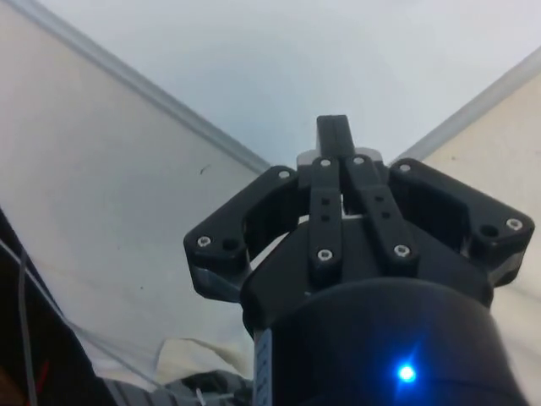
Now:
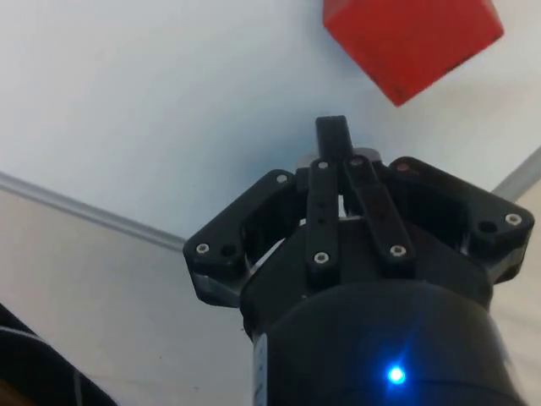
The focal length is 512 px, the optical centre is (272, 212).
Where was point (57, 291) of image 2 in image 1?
[39, 150]
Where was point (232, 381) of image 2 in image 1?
[177, 284]
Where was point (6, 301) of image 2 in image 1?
out of view
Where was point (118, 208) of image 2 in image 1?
[137, 65]
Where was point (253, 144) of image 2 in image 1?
[283, 22]
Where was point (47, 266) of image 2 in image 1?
[41, 118]
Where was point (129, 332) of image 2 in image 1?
[96, 212]
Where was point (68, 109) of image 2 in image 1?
out of view
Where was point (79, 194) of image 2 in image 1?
[104, 42]
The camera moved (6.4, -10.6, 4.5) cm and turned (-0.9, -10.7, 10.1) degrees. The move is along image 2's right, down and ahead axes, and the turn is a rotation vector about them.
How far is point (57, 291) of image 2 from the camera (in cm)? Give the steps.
In image 1: (39, 150)
Lens distortion: small
With the camera's turn undone = (39, 150) rotated by (0.9, 10.7, -10.1) degrees = (139, 177)
Parallax in y = 177 − 291 = -114 px
Pixels from centre = 177 − 212 = -35 px
Depth = (focal length × move down − pixels from centre × move ahead) ÷ parallax = (512 × (-10.6) − (-35) × 4.5) ÷ (-114) = (-5427.2 − (-157.5)) ÷ (-114) = -5269.7 ÷ (-114) = 46.2 cm
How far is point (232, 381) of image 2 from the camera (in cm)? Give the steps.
In image 1: (177, 284)
Lens distortion: small
With the camera's turn undone = (177, 284) rotated by (0.9, 10.7, -10.1) degrees = (286, 282)
Parallax in y = 282 − 381 = -99 px
Pixels from centre = 282 − 212 = 70 px
Depth = (focal length × move down − pixels from centre × move ahead) ÷ parallax = (512 × (-10.6) − 70 × 4.5) ÷ (-99) = (-5427.2 − 315) ÷ (-99) = -5742.2 ÷ (-99) = 58.0 cm
